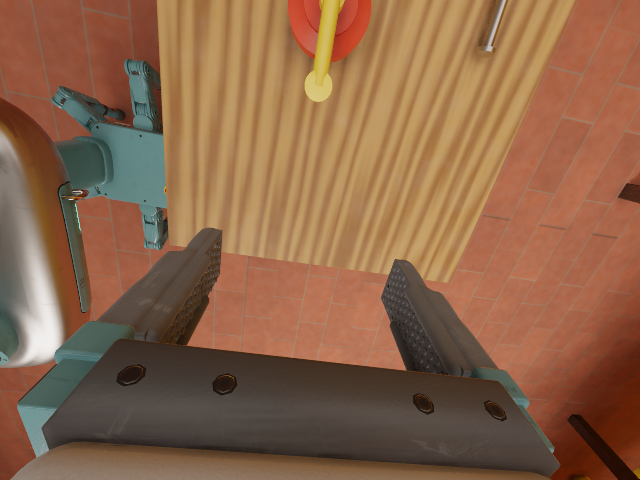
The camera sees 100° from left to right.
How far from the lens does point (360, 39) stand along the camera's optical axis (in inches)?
14.48

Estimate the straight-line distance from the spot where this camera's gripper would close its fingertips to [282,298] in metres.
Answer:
1.489

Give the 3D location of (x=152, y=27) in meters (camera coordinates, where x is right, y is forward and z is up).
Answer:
(-0.645, 1.035, 0.818)

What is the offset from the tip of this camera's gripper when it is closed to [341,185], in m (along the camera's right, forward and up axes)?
(0.047, 0.344, 0.115)

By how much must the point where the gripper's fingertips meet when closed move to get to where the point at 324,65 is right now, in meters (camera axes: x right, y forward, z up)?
(0.013, 0.181, 0.232)

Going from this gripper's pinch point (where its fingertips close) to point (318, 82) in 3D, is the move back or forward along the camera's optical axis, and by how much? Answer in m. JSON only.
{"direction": "forward", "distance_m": 0.189}

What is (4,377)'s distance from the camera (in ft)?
5.719

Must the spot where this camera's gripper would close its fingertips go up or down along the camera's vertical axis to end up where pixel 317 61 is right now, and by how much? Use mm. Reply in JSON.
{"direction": "up", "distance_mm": 236}

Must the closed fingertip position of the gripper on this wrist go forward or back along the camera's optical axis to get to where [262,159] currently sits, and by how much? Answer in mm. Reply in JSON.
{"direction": "forward", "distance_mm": 318}

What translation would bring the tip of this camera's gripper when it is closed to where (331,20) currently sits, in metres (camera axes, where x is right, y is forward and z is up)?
(0.021, 0.163, 0.272)

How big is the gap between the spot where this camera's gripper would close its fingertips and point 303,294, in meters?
1.467

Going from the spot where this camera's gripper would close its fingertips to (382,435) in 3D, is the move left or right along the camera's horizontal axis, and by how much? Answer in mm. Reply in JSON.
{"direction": "right", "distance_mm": 19}

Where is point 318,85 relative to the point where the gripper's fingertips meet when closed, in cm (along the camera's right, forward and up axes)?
(0.5, 19.0, 21.2)

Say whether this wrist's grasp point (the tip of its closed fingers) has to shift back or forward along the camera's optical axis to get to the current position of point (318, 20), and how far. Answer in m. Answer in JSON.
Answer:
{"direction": "forward", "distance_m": 0.189}

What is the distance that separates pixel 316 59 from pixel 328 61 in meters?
0.015

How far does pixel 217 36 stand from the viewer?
1.298 ft

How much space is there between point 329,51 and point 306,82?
4.4 centimetres

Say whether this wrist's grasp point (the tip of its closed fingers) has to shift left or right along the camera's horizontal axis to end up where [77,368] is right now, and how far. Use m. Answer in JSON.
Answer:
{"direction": "left", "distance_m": 0.048}

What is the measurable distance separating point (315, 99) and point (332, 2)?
0.101m

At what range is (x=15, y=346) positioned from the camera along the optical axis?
46.2 centimetres
